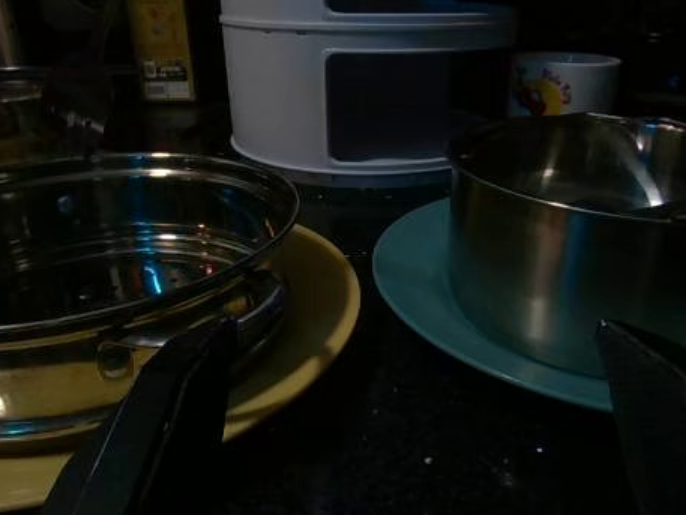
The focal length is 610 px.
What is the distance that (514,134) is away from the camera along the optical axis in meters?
0.30

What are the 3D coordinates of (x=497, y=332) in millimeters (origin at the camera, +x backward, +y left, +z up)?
(-244, -63, -30)

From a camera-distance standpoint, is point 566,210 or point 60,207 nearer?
point 566,210

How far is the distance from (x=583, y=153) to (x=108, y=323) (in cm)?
23.8

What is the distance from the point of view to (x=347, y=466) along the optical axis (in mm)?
196

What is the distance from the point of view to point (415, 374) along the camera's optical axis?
0.24m

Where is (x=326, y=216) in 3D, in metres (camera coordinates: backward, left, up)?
(-0.386, 0.010, 0.026)

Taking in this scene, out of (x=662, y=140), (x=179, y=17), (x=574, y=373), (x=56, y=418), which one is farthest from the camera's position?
(x=179, y=17)

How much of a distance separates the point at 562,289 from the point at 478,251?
0.04 metres

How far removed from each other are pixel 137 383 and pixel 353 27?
0.34m

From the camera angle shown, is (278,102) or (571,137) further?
(278,102)

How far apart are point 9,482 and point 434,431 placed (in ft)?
0.43

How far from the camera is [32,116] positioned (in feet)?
1.21

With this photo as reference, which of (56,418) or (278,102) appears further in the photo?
(278,102)

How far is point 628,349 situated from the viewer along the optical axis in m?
0.10

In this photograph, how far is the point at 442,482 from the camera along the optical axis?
190 mm

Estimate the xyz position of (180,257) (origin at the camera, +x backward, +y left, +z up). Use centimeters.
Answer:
(-29.1, 7.7, 0.0)

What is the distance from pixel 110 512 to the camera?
0.06 m

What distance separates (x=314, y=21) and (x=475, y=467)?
0.996ft

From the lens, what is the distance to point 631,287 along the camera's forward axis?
7.93 inches

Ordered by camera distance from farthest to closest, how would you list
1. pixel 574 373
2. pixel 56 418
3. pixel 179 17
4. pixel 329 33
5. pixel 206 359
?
pixel 179 17, pixel 329 33, pixel 574 373, pixel 56 418, pixel 206 359

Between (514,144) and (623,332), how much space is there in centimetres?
21.4

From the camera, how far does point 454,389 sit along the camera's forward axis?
230mm
